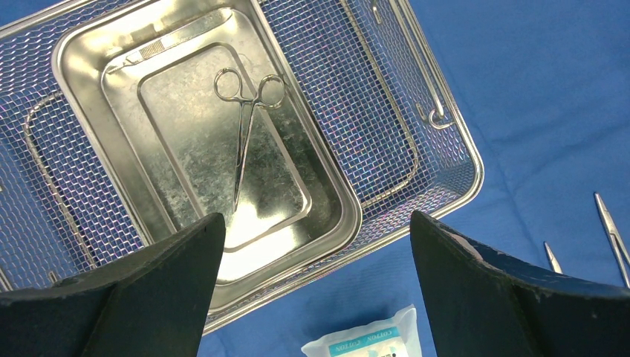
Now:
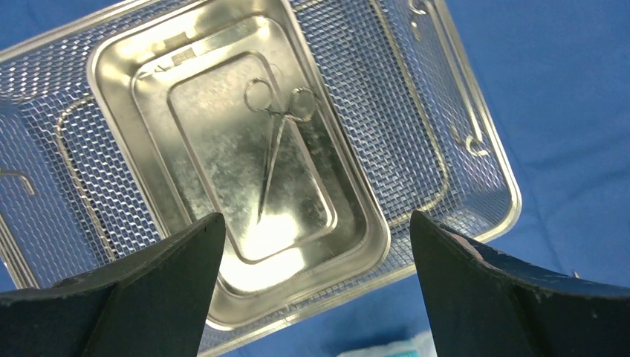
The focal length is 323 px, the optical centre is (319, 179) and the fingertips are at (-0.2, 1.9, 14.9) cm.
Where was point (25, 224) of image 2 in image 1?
out of view
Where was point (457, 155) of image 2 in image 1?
[425, 134]
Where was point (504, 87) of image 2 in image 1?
[467, 69]
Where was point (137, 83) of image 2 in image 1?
[106, 77]
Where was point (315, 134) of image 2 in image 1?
[286, 120]
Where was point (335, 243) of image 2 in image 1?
[311, 226]
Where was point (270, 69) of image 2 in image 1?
[238, 59]
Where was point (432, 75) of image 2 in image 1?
[395, 58]
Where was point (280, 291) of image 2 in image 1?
[258, 277]
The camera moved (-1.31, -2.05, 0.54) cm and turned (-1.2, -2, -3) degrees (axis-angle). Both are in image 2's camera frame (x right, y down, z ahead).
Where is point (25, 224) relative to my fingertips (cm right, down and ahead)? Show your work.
In image 1: out of view, so can't triangulate
Depth ≈ 24.0 cm
Right of the camera ≈ -22.2 cm
Down from the camera ≈ 3.4 cm
Offset = (right, down, depth) − fingertips = (-22.2, 3.4, 24.0) − (-0.2, 1.9, 14.9) = (-22.0, 1.5, 9.1) cm
Between the fingers? no
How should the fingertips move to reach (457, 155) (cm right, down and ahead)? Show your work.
In image 1: (425, 134)
Lens distortion: small
Without the rotation = (425, 134) rotated by (1.2, 2, 3) degrees = (440, 132)
Shift in y = 132 − 155 = -23 px
Pixels from centre = 132 − 179 = -47 px
Depth = (focal length × move down − pixels from centre × move ahead) ÷ shift = (323 × (-2.05) − (-47) × 0.54) ÷ (-23) = (-662.15 − (-25.38)) ÷ (-23) = -636.77 ÷ (-23) = 27.7 cm
Right of the camera = (x − centre x) × depth ÷ focal length = (457 − 319) × 27.7 ÷ 323 = 11.8 cm
Down from the camera = (y − centre y) × depth ÷ focal length = (155 − 179) × 27.7 ÷ 323 = -2.1 cm
Offset = (right, down, depth) − fingertips = (11.8, -2.1, 27.7) − (-0.2, 1.9, 14.9) = (12.0, -4.0, 12.8) cm
Between the fingers? no
